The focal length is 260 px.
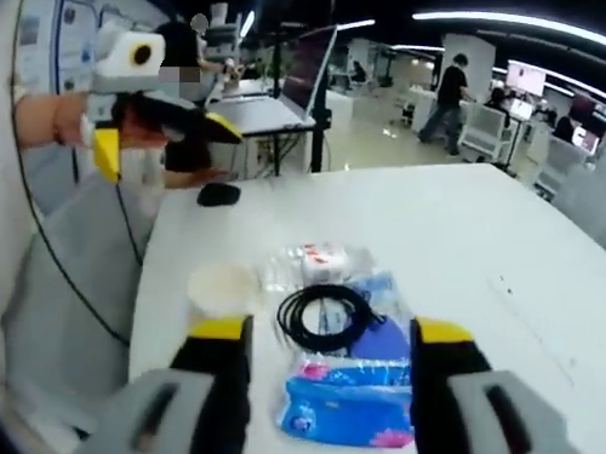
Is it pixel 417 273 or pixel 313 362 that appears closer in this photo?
pixel 313 362

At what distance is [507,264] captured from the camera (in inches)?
15.13

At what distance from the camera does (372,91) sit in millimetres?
4876

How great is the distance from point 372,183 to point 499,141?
2.376 metres

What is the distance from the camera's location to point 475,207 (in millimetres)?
555

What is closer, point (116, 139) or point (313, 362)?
point (116, 139)

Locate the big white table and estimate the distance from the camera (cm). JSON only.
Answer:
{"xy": [512, 264], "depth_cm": 38.2}

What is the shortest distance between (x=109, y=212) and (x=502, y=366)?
671 millimetres

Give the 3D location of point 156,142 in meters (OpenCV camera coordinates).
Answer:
(-0.176, -0.096, 0.254)

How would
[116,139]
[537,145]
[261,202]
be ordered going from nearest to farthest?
[116,139] < [261,202] < [537,145]

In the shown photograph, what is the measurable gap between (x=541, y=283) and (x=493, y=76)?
223.38 inches

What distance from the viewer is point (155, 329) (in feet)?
0.949

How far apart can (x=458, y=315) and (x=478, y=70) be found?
5.778 metres

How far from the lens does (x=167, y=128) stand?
23.9 cm

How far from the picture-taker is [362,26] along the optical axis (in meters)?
4.197

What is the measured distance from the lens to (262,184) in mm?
616

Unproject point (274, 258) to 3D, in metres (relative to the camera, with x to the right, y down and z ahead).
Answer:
(-0.047, 0.052, 0.414)

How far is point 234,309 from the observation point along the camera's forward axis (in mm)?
248
